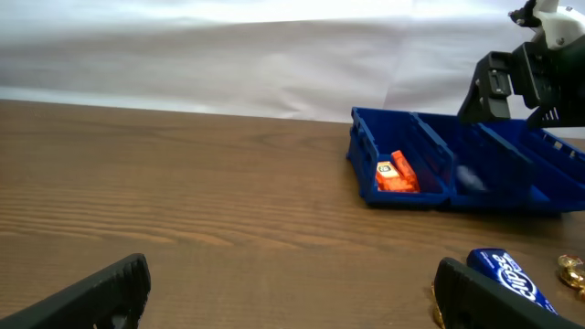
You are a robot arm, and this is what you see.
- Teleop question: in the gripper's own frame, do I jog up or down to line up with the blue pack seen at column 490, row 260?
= down
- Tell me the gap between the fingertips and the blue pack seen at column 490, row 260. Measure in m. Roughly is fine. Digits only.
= 0.30
